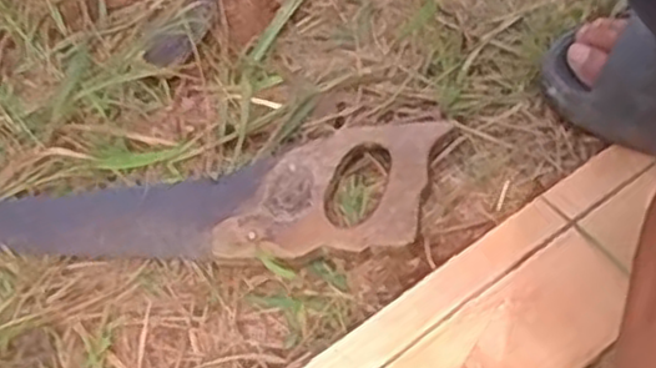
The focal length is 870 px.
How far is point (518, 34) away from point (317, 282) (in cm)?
26.7

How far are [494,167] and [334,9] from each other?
0.200 meters

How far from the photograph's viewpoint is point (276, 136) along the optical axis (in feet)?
2.098

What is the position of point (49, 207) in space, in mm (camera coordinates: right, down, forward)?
(-200, 17, 628)

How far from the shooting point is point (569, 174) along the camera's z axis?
23.87 inches

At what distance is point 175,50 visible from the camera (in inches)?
27.10

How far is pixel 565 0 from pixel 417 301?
304mm

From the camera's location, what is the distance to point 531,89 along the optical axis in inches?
25.61

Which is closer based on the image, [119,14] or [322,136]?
[322,136]

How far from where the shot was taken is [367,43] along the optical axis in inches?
27.13

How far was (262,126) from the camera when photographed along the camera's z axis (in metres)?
0.646

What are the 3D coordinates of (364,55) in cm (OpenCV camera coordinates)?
(2.9, -10.1, 68.1)

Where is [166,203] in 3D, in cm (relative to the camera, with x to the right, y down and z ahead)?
(-11.4, 1.4, 61.9)

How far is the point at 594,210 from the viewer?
586 millimetres

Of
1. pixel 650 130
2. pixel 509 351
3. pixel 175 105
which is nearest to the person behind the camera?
pixel 509 351

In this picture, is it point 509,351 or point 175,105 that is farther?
point 175,105

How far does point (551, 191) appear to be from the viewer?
596 mm

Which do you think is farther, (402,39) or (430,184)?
(402,39)

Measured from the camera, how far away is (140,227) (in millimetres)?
610

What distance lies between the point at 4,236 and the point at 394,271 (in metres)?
0.272

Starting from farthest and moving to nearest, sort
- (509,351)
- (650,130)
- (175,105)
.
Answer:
(175,105)
(650,130)
(509,351)

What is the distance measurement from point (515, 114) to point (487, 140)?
0.109 feet

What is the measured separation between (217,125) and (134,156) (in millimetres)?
66
